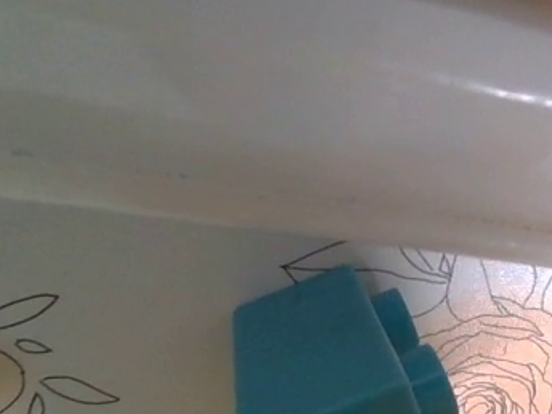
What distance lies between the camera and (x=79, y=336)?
9.2 centimetres

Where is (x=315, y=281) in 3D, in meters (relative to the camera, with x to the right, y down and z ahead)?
(0.006, 0.011, 0.091)

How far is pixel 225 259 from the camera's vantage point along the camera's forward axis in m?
0.091

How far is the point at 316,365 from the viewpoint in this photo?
0.235ft

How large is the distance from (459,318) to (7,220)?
66 mm

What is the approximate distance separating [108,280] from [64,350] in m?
0.013

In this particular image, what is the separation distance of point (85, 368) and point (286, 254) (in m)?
0.033

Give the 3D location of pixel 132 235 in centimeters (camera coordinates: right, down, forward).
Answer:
(-1.9, 0.4, 8.9)

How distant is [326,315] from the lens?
0.081 metres

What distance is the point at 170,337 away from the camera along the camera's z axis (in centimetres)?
9.4

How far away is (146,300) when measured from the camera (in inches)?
3.61

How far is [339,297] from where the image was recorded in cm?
8.4

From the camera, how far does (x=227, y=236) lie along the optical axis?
90 millimetres

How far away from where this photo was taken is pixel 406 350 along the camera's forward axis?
8.1cm

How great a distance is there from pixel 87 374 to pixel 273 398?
0.122 ft

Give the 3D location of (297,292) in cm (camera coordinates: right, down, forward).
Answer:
(0.3, 1.2, 8.9)

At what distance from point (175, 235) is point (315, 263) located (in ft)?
0.066

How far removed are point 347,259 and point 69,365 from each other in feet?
0.140
